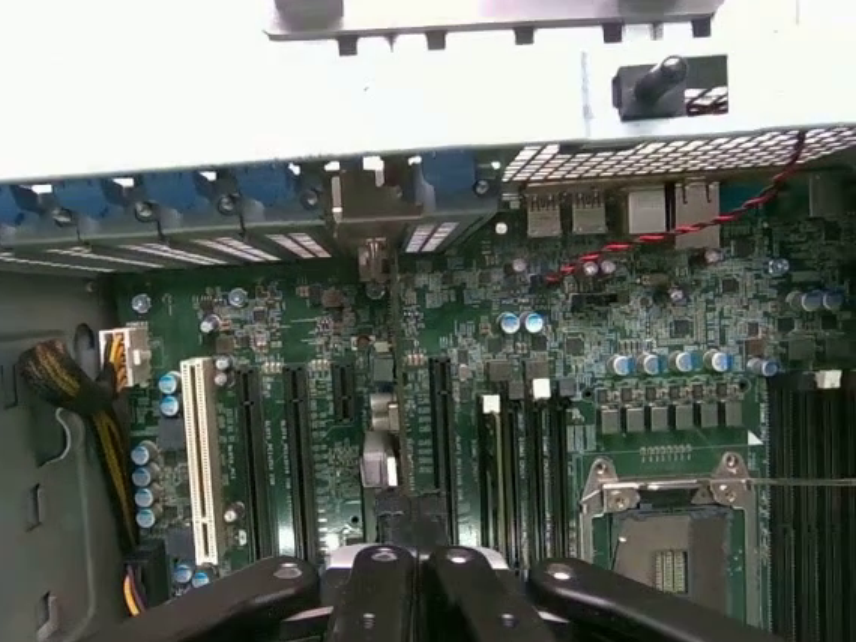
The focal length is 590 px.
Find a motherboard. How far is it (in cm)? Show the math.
Position in the image: (580, 411)
Opposite edges: (131, 427), (769, 405)
Apparent size = √((769 − 131)² + (427 − 405)²) = 638 px
True size ≈ 27.7 cm
Depth = focal length × true size ÷ apparent size = 590 × 27.7 ÷ 638 = 25.6 cm
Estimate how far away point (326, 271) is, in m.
0.253
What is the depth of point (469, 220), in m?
0.154
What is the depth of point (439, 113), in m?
0.101
